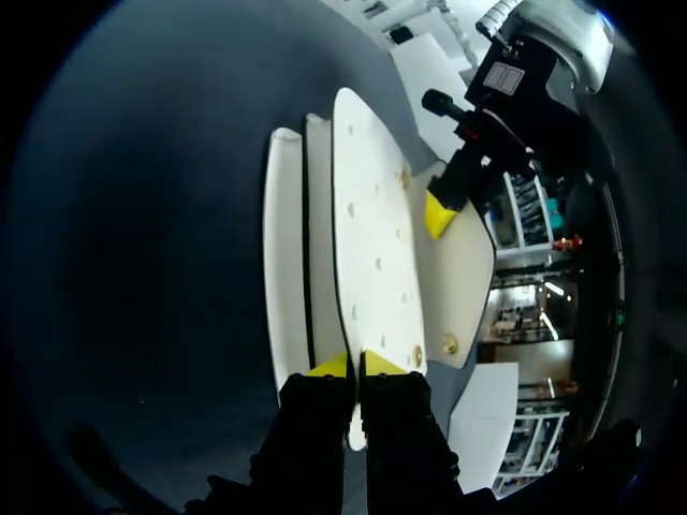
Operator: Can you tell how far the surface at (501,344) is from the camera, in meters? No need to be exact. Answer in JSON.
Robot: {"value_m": 3.49}
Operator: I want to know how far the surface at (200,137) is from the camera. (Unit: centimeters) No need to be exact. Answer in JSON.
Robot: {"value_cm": 10}
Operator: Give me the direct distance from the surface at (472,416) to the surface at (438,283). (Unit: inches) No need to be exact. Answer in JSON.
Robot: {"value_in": 15}
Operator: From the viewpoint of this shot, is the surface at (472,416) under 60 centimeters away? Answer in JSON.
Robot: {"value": true}
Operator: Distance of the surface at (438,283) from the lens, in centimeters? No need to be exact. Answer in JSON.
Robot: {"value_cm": 19}
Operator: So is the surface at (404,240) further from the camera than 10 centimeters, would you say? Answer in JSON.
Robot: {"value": true}
